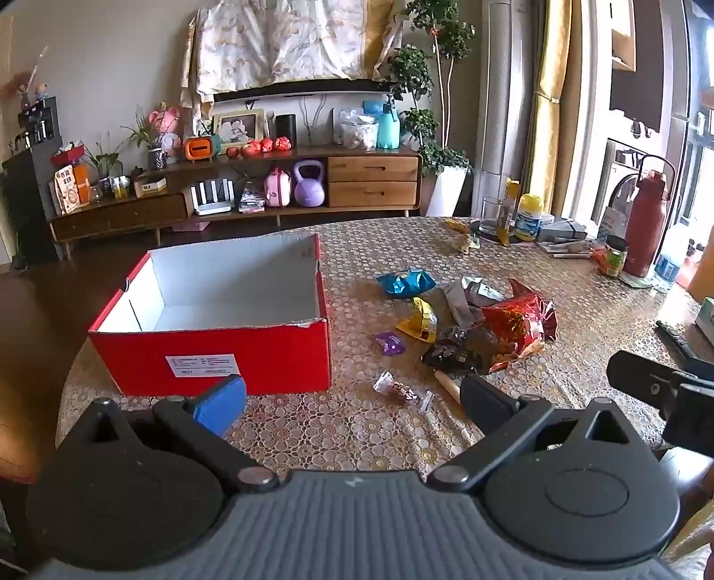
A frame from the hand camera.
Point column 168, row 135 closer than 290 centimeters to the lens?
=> yes
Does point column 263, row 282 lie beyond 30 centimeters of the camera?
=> yes
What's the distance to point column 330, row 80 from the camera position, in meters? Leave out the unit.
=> 1.620
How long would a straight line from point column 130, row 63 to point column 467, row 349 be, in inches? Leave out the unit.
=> 96.5
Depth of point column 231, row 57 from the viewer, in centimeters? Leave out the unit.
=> 147.2
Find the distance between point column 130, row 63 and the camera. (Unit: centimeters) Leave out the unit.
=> 138.5
